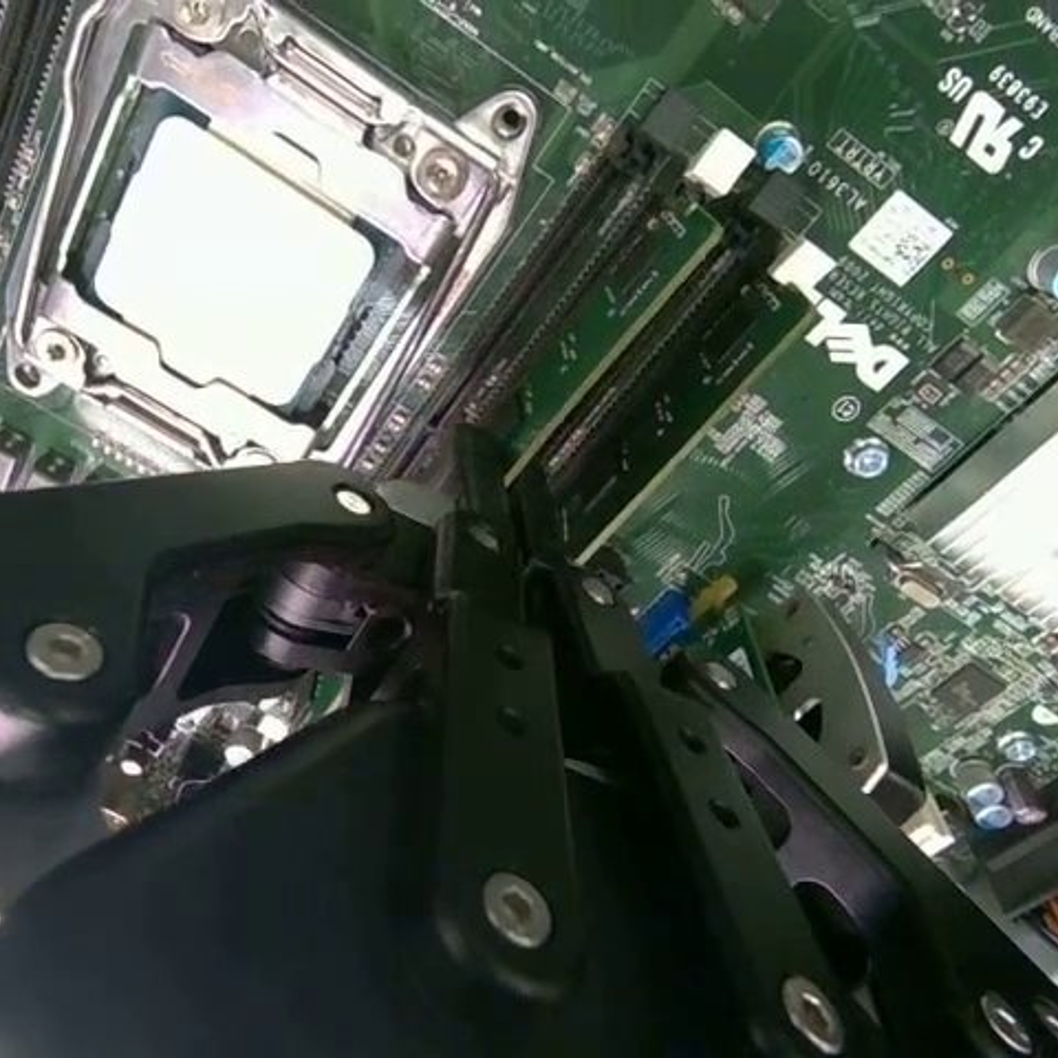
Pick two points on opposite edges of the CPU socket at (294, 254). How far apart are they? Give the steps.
Physical span: about 7.9 cm
Edges: (42, 167), (454, 310)
Span in pixels = sqrt((454 - 42)^2 + (310 - 167)^2) = 436 px
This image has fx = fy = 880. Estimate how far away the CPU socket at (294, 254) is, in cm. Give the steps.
Distance = focal length * physical span / span in pixels = 880 * 7.9 / 436 = 15.9 cm
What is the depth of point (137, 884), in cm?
6.2
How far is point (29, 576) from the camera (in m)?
0.079
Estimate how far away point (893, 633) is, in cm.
19.0
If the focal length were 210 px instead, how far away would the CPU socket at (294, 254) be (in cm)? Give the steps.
Distance = focal length * physical span / span in pixels = 210 * 7.9 / 436 = 3.8 cm
